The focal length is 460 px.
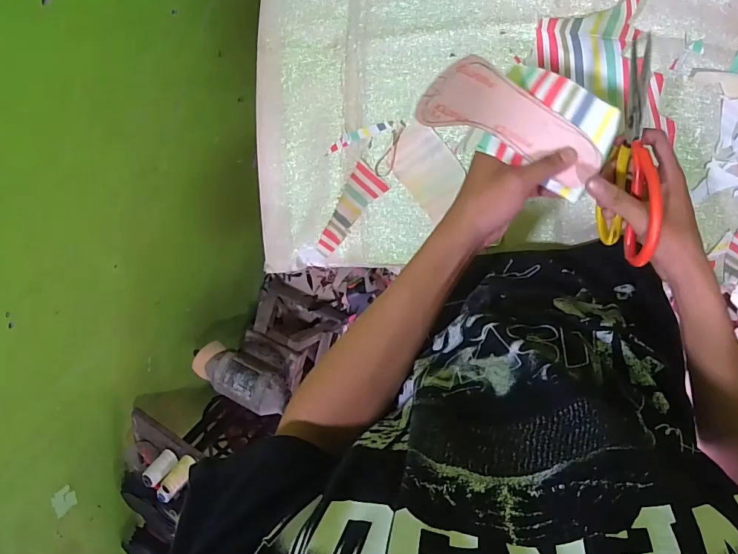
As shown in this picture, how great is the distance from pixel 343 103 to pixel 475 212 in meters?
0.320

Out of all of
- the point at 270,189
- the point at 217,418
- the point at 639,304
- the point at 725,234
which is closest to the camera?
the point at 639,304

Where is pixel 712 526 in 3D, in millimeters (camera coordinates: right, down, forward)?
(174, 138, 166)

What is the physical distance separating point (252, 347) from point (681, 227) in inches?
45.61

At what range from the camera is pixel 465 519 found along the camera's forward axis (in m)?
0.203

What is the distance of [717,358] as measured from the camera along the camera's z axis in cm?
30.2

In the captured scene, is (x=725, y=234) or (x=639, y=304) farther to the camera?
(x=725, y=234)

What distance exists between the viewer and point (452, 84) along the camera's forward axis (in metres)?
0.353

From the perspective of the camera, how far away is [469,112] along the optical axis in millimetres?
364

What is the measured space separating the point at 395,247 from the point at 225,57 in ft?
2.104

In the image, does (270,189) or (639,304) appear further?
(270,189)

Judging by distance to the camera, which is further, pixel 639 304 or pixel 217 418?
pixel 217 418

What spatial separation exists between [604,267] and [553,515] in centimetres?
33.5

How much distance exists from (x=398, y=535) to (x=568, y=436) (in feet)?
0.391

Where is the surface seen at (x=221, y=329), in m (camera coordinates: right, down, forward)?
(-0.539, 0.173, 1.582)

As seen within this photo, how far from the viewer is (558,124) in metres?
0.356

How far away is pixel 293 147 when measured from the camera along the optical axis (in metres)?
0.636

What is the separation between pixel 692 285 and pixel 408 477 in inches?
11.15

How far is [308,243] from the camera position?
67.7 cm

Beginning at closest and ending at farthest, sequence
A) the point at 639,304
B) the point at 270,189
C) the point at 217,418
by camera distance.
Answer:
1. the point at 639,304
2. the point at 270,189
3. the point at 217,418

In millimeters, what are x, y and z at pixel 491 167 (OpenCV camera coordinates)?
(100, -93, 369)

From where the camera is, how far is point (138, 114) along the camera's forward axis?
73.1 centimetres

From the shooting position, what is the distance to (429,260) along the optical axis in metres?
0.384
